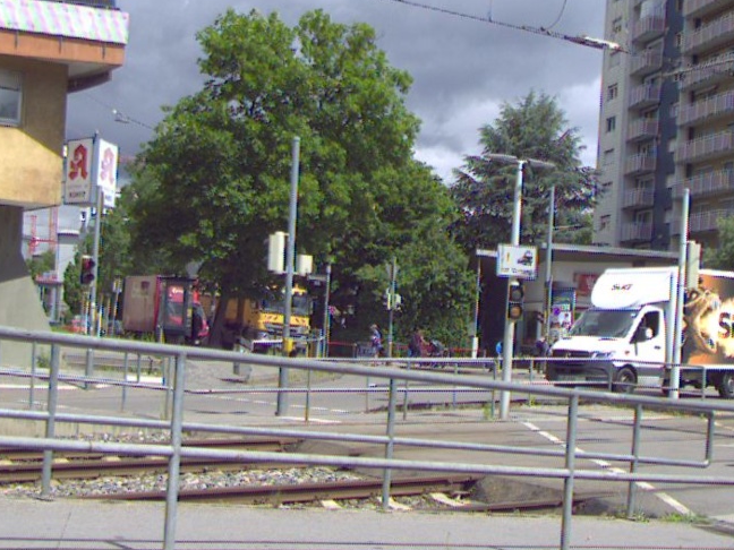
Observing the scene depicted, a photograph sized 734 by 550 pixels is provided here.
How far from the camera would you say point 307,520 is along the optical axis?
628cm

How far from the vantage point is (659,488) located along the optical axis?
1051 cm

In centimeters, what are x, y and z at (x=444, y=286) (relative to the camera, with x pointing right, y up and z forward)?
(427, -70, 6397)

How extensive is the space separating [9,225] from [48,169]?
74.9 inches

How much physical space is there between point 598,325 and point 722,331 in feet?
12.6

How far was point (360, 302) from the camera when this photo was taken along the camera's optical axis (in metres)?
66.4

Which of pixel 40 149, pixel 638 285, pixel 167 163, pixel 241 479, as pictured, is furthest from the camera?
pixel 167 163

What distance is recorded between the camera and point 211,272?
3458 centimetres

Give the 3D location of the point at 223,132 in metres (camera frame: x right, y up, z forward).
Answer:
(-4.28, 4.00, 32.81)

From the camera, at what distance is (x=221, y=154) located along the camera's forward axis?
32.8 meters

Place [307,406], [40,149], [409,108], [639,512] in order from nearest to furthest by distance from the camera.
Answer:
[639,512], [307,406], [40,149], [409,108]

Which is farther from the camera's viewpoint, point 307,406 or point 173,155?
point 173,155

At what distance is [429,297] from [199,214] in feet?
106

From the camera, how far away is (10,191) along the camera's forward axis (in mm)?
26747

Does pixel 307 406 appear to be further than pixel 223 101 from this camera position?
No

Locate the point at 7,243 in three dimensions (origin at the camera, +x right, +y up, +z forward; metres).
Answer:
(-8.94, 0.76, 27.09)

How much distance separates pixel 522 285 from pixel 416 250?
6.83 m

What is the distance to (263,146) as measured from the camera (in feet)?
123

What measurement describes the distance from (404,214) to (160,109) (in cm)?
3486

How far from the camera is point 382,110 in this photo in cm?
3438

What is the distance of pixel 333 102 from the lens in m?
33.9

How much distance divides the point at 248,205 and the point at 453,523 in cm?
2669

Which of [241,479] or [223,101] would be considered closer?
[241,479]
